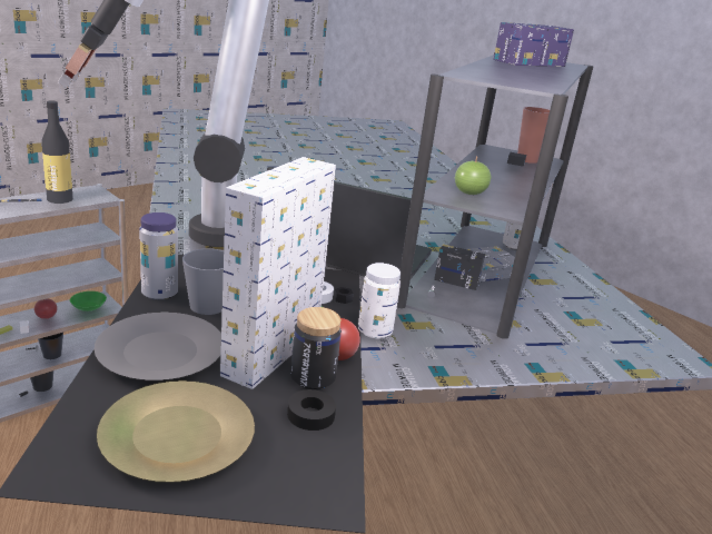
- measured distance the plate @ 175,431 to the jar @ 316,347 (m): 0.222
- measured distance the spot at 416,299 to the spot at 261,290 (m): 0.444
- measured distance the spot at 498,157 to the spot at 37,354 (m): 1.632
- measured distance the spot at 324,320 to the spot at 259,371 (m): 0.122
